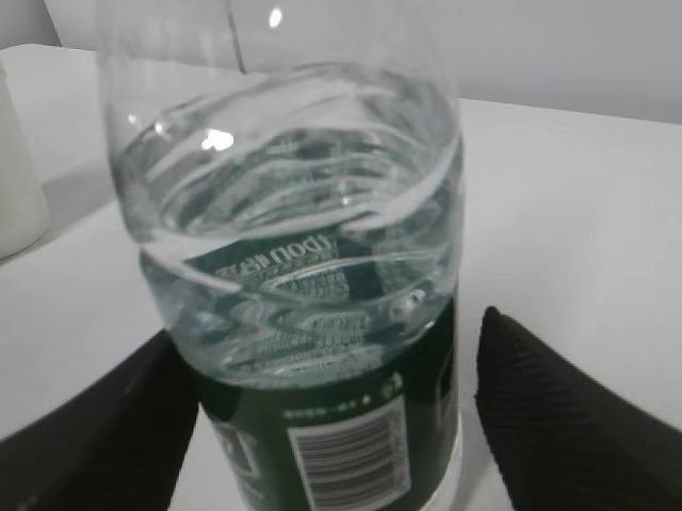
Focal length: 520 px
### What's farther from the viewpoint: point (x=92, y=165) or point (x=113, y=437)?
Point (x=92, y=165).

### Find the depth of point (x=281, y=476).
Roughly 0.098 metres.

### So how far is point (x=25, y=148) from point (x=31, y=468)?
Roughly 0.272 metres.

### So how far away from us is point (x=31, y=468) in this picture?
Roughly 0.066 metres.

